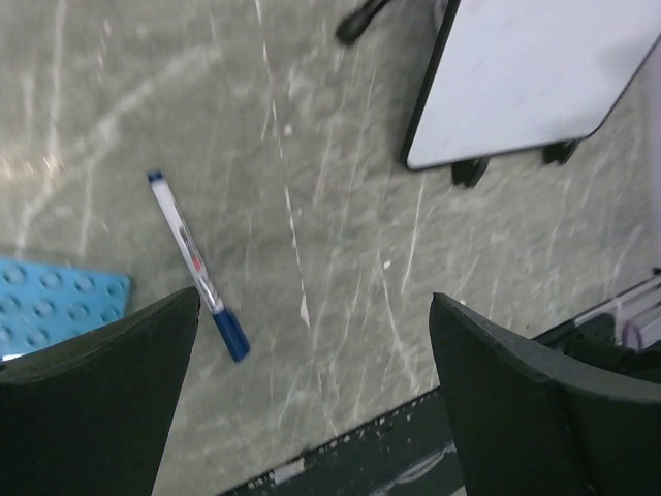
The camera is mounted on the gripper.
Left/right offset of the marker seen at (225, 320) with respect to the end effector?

67 mm left

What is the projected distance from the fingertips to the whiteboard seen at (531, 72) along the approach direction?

245 mm

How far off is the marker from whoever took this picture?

280 mm

